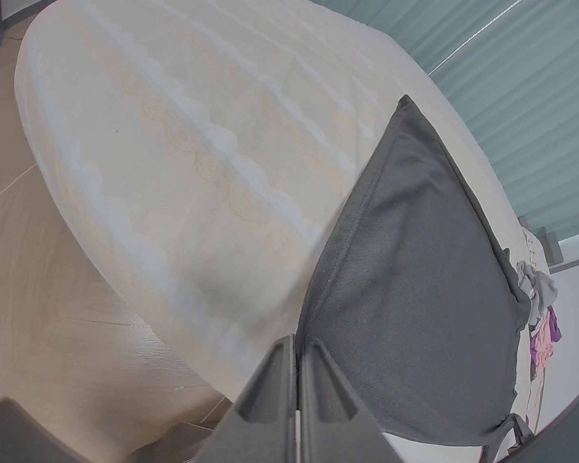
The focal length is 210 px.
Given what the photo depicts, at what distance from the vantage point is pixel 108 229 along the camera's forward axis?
0.09 m

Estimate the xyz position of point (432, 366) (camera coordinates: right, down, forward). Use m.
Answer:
(0.123, 0.117, 0.139)

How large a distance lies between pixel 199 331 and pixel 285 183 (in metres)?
0.10

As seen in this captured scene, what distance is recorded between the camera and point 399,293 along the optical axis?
147 millimetres

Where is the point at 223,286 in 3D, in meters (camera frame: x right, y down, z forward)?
(-0.033, 0.027, 0.101)

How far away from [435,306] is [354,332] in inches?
4.18

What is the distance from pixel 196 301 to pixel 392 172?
7.87 inches

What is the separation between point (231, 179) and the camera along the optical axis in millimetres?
120

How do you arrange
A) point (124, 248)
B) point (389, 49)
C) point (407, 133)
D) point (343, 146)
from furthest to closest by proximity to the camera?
point (389, 49)
point (407, 133)
point (343, 146)
point (124, 248)

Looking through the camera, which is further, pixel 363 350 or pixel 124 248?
pixel 363 350

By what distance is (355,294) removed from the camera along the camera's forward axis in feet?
0.42

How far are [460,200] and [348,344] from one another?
313 mm

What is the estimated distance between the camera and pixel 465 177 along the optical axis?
0.38 metres

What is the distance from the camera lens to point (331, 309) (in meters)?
0.12

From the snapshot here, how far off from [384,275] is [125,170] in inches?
6.98

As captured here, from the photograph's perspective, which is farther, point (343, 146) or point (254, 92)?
point (343, 146)

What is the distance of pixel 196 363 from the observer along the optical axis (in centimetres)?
9.9

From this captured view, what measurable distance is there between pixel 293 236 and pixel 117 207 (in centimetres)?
9.8

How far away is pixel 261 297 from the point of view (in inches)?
4.20

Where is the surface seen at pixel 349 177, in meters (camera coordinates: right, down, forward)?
(0.049, -0.045, 0.167)

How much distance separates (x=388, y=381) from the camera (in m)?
0.12

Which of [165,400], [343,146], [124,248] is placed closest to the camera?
[124,248]

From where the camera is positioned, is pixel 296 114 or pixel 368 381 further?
pixel 296 114
